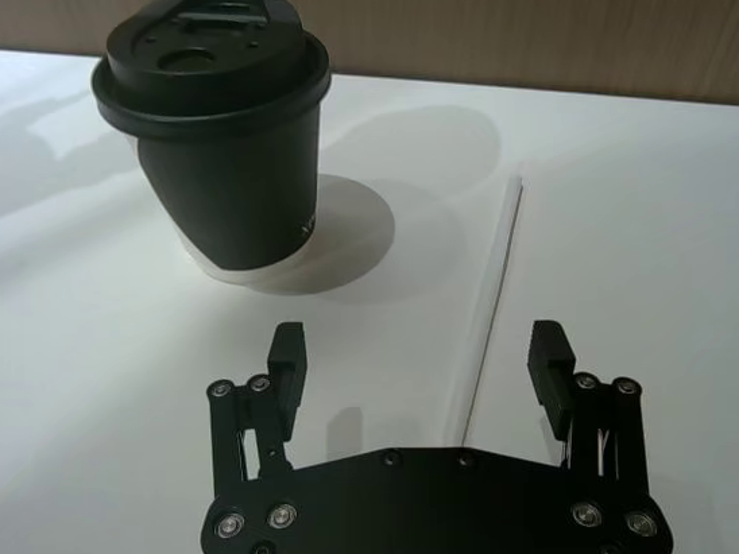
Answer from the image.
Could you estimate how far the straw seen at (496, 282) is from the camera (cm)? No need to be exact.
26

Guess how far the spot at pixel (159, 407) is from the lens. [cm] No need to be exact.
21

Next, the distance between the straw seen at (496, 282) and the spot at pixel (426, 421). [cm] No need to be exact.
8

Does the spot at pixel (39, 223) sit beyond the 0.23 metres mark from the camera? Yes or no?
Yes

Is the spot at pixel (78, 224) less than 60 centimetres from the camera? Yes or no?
Yes

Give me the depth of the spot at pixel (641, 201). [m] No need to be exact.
0.30

